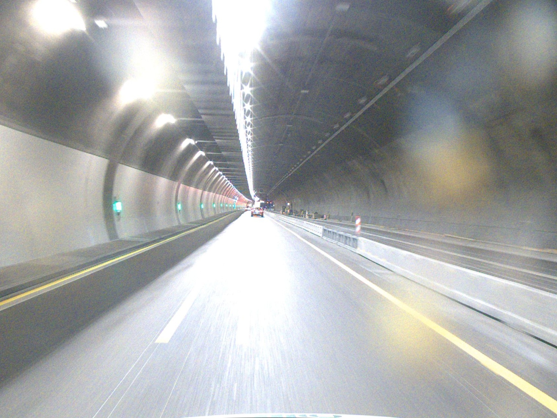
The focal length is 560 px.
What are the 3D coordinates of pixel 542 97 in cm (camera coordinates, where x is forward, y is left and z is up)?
(1878, -874, 353)

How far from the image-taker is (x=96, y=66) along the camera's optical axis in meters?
15.1

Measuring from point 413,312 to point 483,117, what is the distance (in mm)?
17201

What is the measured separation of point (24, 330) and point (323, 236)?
2273 centimetres

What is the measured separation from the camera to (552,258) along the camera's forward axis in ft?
58.8

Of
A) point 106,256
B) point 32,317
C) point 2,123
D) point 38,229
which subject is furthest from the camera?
point 106,256

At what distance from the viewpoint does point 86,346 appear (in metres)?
6.00

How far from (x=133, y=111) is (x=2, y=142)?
8.56m

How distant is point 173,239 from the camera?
24.9 m

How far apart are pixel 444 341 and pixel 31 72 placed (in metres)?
10.4

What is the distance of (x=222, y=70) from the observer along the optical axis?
1691 centimetres

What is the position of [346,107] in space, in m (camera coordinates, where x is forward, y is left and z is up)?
(35.64, -4.29, 6.14)

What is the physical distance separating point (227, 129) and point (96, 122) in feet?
39.3

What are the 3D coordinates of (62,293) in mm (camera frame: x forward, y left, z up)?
(9567, 3694, -1385)

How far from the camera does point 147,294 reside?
31.2 ft

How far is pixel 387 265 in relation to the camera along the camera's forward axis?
47.9 ft

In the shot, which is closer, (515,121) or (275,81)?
(515,121)

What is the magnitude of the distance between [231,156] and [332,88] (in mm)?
15652

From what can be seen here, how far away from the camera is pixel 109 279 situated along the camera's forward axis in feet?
36.9

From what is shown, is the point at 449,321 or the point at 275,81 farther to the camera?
the point at 275,81

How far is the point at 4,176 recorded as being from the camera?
1274cm

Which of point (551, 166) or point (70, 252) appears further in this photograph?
point (551, 166)

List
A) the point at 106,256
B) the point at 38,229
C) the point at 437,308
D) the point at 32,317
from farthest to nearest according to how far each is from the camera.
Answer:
the point at 106,256 > the point at 38,229 > the point at 437,308 > the point at 32,317
